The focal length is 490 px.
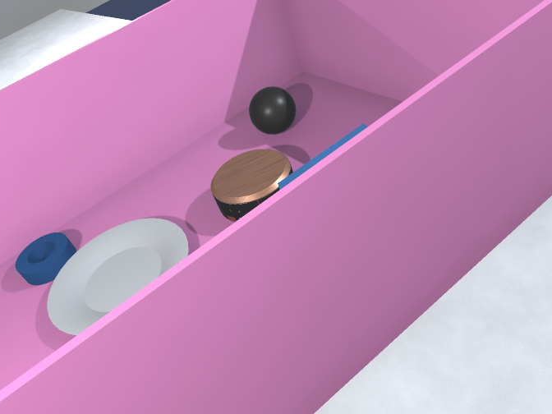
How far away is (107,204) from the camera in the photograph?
0.594 m

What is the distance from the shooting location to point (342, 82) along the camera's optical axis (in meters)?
0.650

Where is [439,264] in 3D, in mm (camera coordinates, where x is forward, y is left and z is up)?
(349, -114, -41)

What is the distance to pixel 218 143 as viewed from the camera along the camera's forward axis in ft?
2.061

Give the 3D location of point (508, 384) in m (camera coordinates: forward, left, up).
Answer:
(0.310, -0.144, -0.110)

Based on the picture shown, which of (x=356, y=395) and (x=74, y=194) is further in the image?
(x=74, y=194)

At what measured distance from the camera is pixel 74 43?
47.35 inches

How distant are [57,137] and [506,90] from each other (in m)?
0.453

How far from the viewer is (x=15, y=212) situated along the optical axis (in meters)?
0.550

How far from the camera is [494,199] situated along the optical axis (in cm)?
35.8

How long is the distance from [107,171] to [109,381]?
41.8cm

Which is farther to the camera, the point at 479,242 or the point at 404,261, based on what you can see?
the point at 479,242

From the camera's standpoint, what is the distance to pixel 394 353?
13.63 inches

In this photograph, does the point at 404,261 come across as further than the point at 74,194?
No

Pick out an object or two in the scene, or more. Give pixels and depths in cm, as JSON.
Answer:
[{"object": "plate", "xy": [112, 271], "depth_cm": 48.9}, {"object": "can", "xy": [248, 181], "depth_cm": 48.5}, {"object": "ball", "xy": [272, 110], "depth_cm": 56.4}]

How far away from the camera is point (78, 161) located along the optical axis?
57.0 cm

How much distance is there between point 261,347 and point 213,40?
0.448 metres

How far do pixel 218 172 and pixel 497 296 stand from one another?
0.938ft
